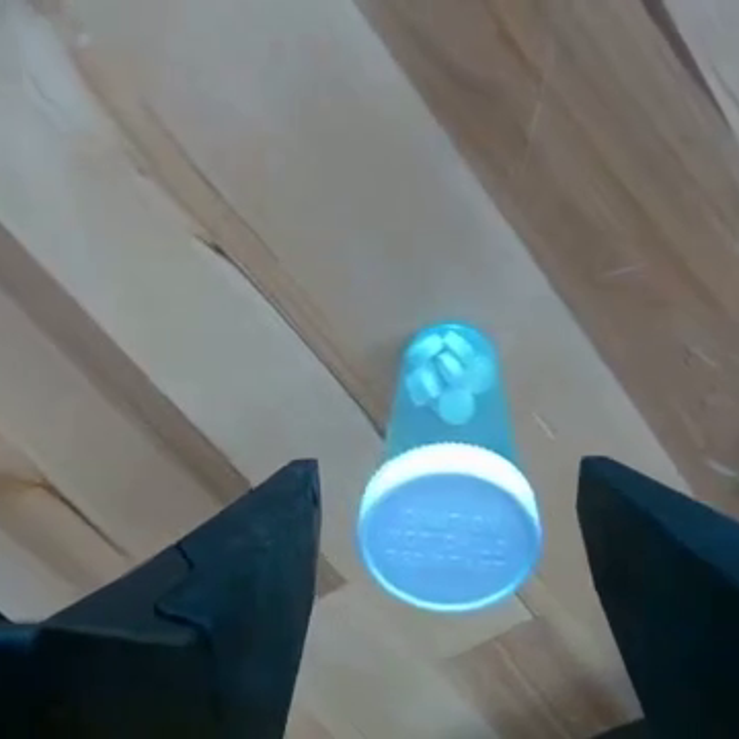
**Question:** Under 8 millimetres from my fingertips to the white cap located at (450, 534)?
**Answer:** no

